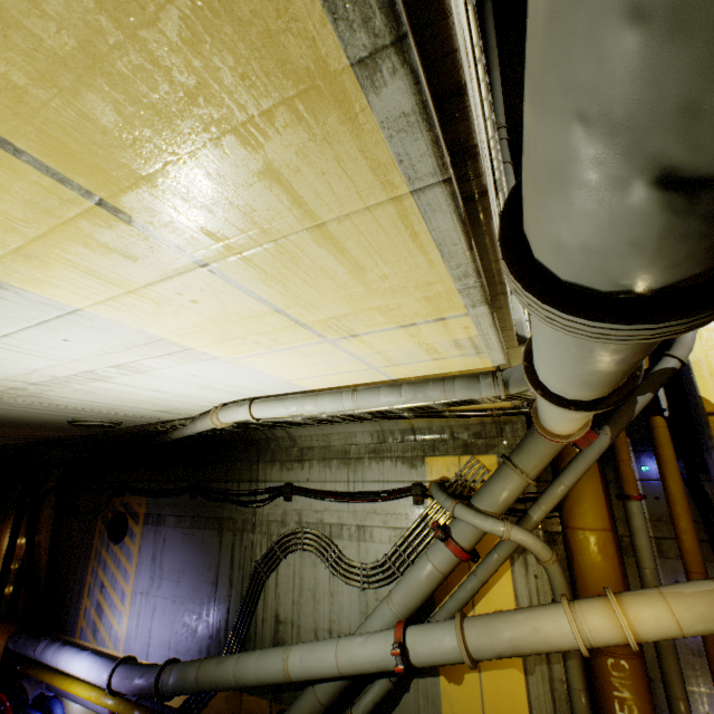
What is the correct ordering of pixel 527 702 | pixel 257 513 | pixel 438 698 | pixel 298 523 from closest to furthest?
pixel 527 702 → pixel 438 698 → pixel 298 523 → pixel 257 513

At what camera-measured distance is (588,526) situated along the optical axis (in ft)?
17.5

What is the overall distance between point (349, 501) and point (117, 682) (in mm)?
5908

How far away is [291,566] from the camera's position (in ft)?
24.7

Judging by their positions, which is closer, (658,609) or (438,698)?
(658,609)

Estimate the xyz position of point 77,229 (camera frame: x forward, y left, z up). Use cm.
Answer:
(147, 115, 53)

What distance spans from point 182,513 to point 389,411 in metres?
7.33

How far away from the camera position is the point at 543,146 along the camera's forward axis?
69cm

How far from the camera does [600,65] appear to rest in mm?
512

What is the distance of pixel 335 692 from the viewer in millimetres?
5859

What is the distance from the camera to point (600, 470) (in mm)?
5570

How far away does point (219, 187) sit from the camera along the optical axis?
4.16ft

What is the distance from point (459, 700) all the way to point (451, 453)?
12.4ft

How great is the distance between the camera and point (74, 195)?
1294 mm

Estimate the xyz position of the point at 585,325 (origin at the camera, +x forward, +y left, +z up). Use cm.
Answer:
(94, -60, 8)

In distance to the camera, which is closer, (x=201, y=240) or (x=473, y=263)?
(x=201, y=240)

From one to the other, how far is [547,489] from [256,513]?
243 inches

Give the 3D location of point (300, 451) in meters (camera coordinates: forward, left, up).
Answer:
(8.20, 1.29, -2.17)

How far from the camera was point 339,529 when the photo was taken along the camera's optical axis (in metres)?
7.29

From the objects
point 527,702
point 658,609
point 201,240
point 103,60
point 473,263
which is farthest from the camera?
point 527,702

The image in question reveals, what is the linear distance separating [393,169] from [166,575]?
11.0 meters

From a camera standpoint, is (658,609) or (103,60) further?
(658,609)

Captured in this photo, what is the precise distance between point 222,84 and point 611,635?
6.17 m
